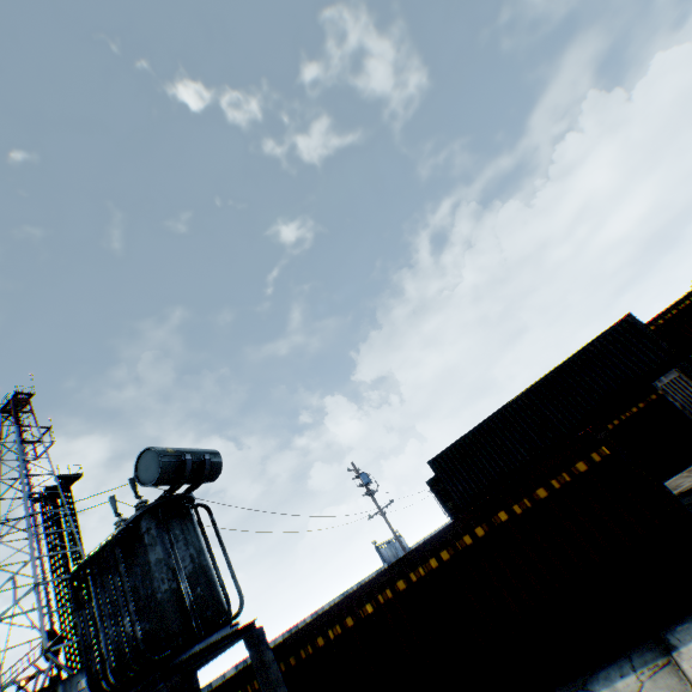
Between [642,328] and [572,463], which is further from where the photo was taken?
[642,328]

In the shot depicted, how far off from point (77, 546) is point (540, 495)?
41.3m

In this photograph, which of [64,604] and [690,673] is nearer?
[690,673]

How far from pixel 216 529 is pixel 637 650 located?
26.2 feet

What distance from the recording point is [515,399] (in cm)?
1941

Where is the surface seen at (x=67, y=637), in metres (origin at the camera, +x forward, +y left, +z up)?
(31.04, 23.06, -24.34)

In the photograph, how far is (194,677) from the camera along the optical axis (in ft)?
27.6

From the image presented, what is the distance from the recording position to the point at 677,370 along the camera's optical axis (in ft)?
35.0

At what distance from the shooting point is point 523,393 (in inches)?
760

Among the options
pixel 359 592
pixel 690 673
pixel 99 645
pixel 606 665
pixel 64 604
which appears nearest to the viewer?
pixel 690 673

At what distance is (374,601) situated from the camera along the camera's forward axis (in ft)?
27.2

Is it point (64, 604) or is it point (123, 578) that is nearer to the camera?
point (123, 578)

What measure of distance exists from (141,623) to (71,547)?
35307 millimetres

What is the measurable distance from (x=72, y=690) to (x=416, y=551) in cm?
2898

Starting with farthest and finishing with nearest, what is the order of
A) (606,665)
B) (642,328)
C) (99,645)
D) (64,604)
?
(64,604)
(642,328)
(99,645)
(606,665)

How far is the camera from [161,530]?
7.74m

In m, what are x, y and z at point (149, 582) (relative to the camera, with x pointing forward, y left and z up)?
(7.44, 3.89, -4.72)

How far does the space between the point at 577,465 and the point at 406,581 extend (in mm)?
4285

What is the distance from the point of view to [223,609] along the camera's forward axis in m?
7.35

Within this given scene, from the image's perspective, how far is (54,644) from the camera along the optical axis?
1123 inches

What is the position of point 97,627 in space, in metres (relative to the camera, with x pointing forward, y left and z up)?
(7.03, 4.65, -5.33)

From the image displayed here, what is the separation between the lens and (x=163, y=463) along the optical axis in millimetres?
7736

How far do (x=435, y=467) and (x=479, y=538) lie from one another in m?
12.9
